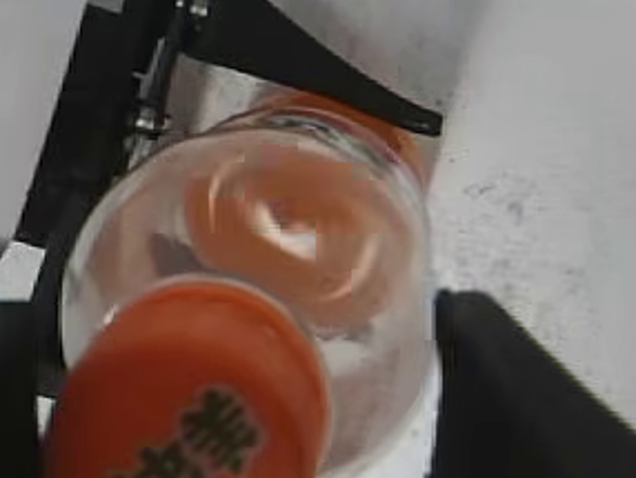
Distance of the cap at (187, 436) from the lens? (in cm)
11.8 centimeters
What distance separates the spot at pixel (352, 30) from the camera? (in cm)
34.0 centimeters
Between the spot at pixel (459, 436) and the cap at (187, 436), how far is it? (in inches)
1.2 inches
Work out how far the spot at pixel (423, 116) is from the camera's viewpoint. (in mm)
300 millimeters
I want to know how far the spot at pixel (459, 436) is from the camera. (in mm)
108 millimeters
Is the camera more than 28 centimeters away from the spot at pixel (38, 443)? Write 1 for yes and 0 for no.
0
